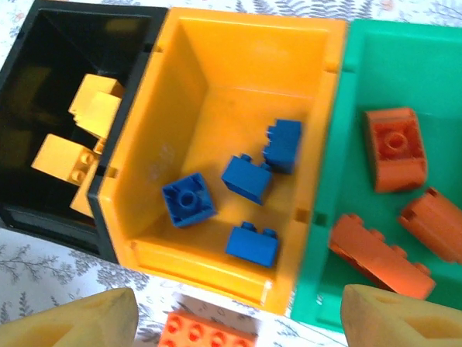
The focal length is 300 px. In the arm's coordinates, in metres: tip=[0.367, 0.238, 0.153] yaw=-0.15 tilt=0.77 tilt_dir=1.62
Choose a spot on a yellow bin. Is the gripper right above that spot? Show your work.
Yellow bin: at (233, 92)
Going straight down, the gripper lands at: (268, 292)
Error right in the image ≈ -0.026 m
Error up in the image ≈ 0.165 m
Image right, in the arm's axes = (cos(yaw), sin(yaw)) = (cos(-0.15), sin(-0.15)) = (0.989, -0.149)
Image up, in the arm's axes = (-sin(yaw), cos(yaw)) = (0.149, 0.989)
Move = error right × image right + error up × image up = -0.026 × (0.989, -0.149) + 0.165 × (0.149, 0.989) = (-0.001, 0.167) m
New position = tip + move = (0.367, 0.238) + (-0.001, 0.167) = (0.366, 0.405) m
Distance to move = √((-0.001)² + 0.167²) = 0.167 m
Lined up (within 0.02 m)? 0.167 ≥ 0.02, so no
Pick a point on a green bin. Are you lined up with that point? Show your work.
Green bin: at (450, 85)
Going straight down, the gripper lands at: (268, 292)
Error right in the image ≈ 0.124 m
Error up in the image ≈ 0.124 m
Image right, in the arm's axes = (cos(yaw), sin(yaw)) = (cos(-0.15), sin(-0.15)) = (0.989, -0.149)
Image up, in the arm's axes = (-sin(yaw), cos(yaw)) = (0.149, 0.989)
Move = error right × image right + error up × image up = 0.124 × (0.989, -0.149) + 0.124 × (0.149, 0.989) = (0.141, 0.104) m
New position = tip + move = (0.367, 0.238) + (0.141, 0.104) = (0.508, 0.342) m
Distance to move = √(0.141² + 0.104²) = 0.175 m
Lined up (within 0.02 m)? 0.175 ≥ 0.02, so no
